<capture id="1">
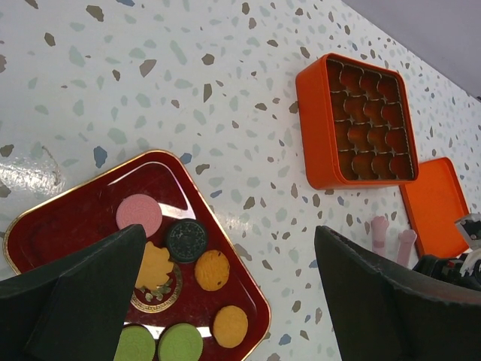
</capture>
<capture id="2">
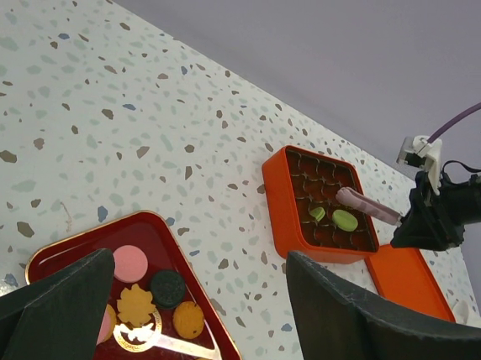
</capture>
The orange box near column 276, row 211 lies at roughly 525 millimetres from the camera.
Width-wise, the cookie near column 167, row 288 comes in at 44 millimetres.
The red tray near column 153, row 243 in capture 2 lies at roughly 417 millimetres from the camera.
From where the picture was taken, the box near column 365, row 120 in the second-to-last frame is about 440 millimetres away.
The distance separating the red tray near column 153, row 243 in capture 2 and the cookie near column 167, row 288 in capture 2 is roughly 61 millimetres.
